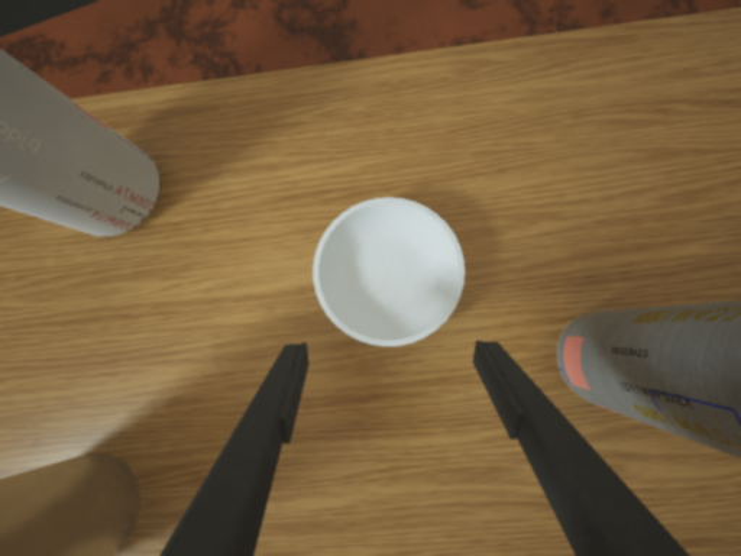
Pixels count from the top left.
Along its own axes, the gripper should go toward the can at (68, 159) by 15.6 cm to the left and 7.7 cm up.
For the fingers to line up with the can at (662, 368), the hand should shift 9.3 cm to the right.
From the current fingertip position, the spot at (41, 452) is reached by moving 21.1 cm to the left, 8.9 cm down and 2.2 cm forward.
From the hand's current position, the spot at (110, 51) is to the left.
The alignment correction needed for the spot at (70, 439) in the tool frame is 19.4 cm to the left and 8.2 cm down.
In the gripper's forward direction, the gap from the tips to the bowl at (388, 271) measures 6.4 cm.
